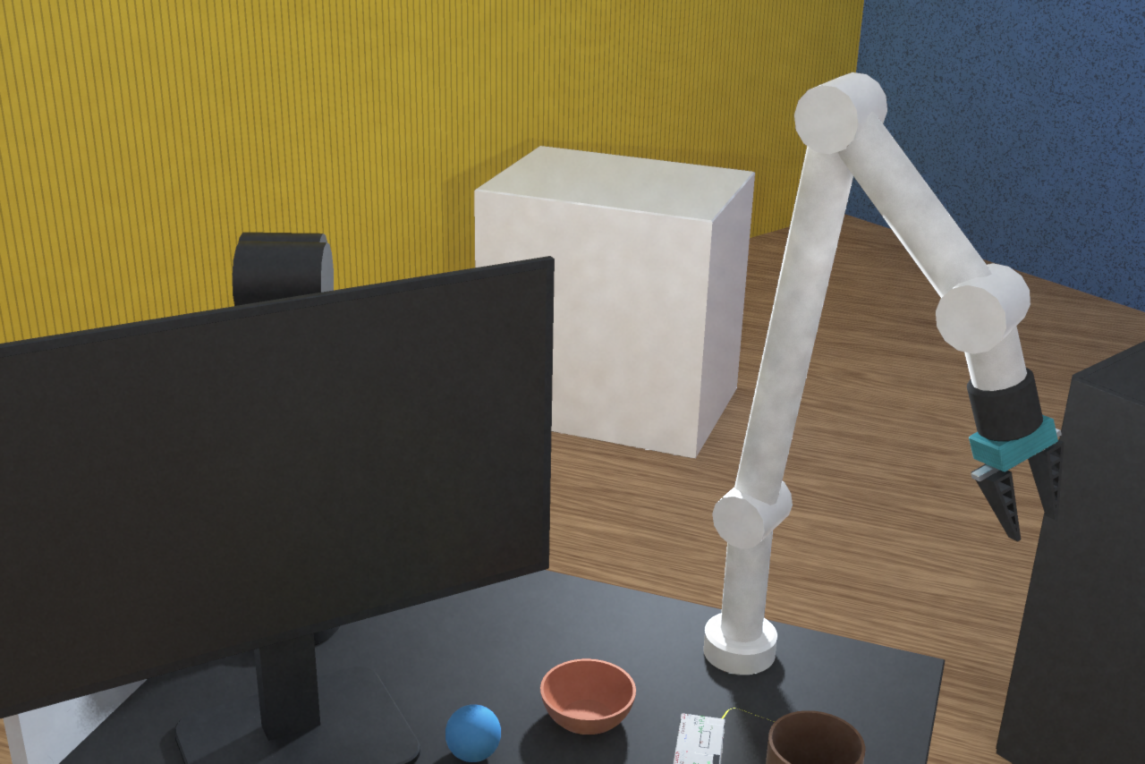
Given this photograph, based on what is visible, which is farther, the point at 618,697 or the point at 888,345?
the point at 888,345

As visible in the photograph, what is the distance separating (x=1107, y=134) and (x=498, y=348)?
12.505 ft

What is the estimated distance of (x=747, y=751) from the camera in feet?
4.419

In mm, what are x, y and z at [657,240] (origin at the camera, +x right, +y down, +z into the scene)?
(214, -356, 3304)

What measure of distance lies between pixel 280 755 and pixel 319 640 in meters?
0.194

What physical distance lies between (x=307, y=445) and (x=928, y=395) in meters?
2.991

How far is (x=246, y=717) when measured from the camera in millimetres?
1373

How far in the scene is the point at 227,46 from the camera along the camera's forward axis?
349.5 centimetres

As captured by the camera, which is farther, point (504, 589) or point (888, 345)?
point (888, 345)

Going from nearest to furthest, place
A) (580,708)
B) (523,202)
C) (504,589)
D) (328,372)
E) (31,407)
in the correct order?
(31,407) < (328,372) < (580,708) < (504,589) < (523,202)

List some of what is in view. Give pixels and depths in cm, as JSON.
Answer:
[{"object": "ball", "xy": [472, 733], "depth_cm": 130.5}]

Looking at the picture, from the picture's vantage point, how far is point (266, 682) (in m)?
1.312

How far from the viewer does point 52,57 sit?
3215 millimetres

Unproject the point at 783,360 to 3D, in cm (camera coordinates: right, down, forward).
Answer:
(20.9, -2.1, 130.7)

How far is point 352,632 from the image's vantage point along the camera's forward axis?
5.010 feet

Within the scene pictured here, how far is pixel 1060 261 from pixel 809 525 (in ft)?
6.803

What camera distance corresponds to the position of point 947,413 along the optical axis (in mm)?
3804

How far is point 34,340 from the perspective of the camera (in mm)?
1063
